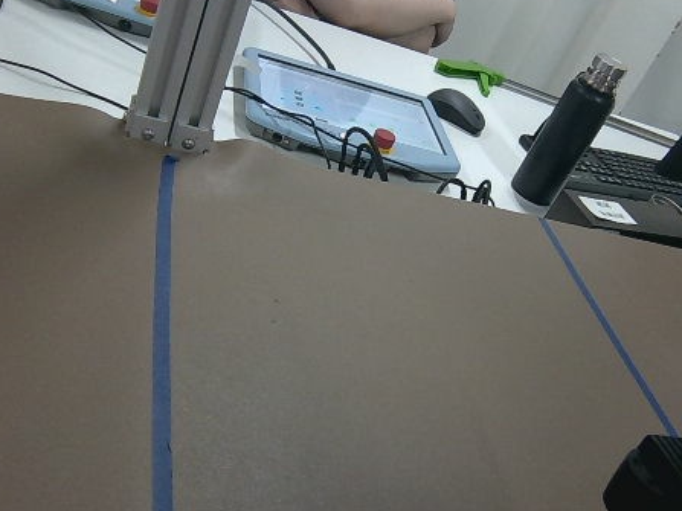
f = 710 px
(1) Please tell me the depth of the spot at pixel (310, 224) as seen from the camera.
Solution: 59.3 centimeters
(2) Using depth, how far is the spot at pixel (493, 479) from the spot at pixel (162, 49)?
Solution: 39.0 centimeters
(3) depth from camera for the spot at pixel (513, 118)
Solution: 127.9 centimeters
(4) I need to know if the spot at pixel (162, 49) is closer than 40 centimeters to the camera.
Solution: Nope
